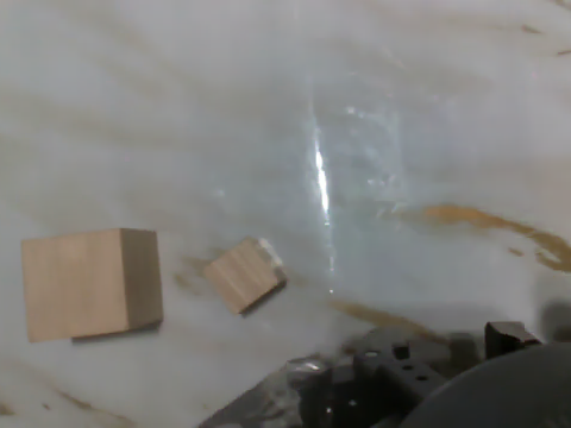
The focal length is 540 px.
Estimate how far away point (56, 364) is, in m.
0.30
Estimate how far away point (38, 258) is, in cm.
26.0
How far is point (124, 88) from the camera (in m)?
0.31
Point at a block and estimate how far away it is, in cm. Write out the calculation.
Pixel: (91, 271)
Endpoints: (86, 233), (97, 334)
Apparent size = √((97 − 86)² + (334 − 233)²) = 102 px
Real size ≈ 4.8 cm
Distance from the camera = focal length × real size ÷ apparent size = 540 × 4.8 ÷ 102 = 25.4 cm
